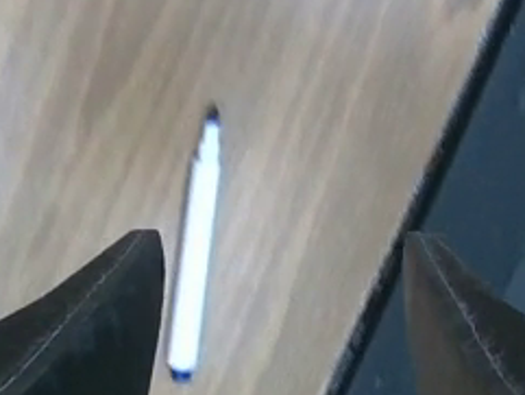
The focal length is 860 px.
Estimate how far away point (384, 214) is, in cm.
29.2
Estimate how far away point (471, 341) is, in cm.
9.5
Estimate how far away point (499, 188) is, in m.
0.303
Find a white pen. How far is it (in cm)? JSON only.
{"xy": [203, 197], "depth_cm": 26.8}
